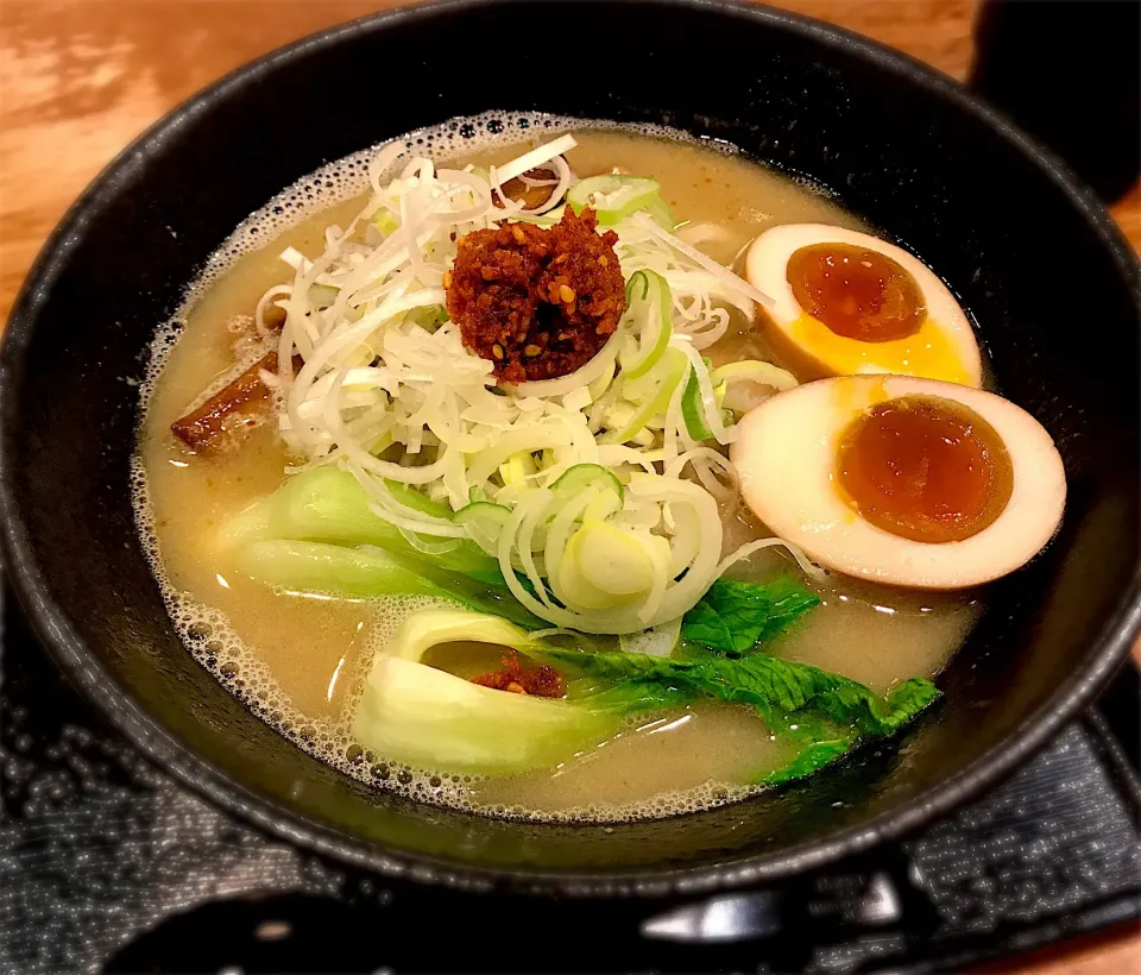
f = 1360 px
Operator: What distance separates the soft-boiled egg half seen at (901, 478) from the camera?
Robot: 22.3 cm
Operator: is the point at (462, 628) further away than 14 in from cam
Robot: No
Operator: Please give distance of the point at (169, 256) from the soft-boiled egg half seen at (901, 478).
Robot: 13.7 cm
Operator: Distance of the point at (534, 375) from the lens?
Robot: 22.1 cm
